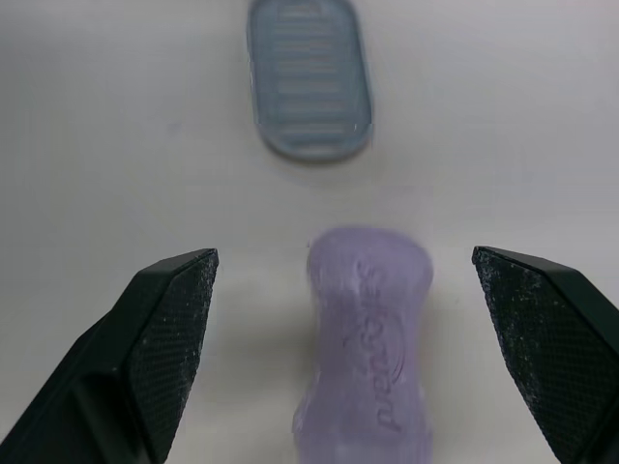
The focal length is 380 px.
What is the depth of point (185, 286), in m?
0.08
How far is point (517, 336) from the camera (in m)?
0.08
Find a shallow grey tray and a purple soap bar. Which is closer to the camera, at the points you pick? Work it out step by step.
Shallow grey tray: pixel (312, 101), depth ≈ 18.3 cm
Purple soap bar: pixel (360, 415), depth ≈ 11.7 cm
Depths: 11.7 < 18.3
Closer to the camera: purple soap bar
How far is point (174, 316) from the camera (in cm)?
7.3
